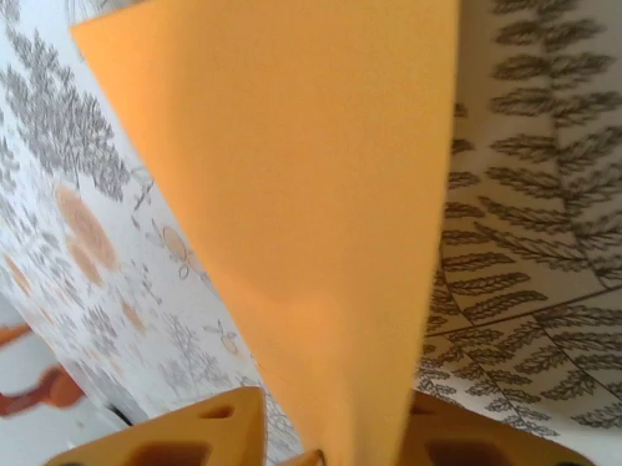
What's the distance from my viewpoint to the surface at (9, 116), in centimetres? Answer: Its depth is about 19.6 cm.
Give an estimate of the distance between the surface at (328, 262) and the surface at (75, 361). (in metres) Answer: The distance is about 0.491 m.
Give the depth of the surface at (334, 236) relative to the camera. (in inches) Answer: Depth: 3.3 in.
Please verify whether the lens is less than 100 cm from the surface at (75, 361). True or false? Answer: True
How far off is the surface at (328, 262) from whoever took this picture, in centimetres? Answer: I'd say 8.8 cm.
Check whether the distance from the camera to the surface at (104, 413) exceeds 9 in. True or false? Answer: True
